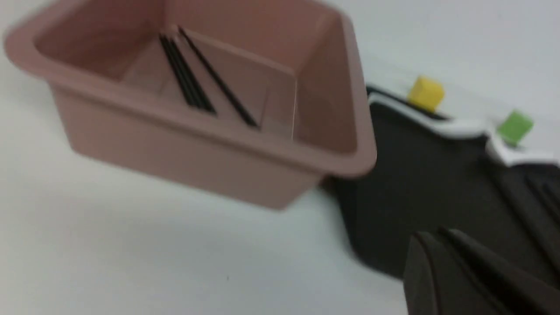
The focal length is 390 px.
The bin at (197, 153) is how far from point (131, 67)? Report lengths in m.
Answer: 0.178
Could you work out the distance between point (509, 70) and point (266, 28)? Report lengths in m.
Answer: 0.447
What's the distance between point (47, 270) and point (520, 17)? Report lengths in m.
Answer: 0.692
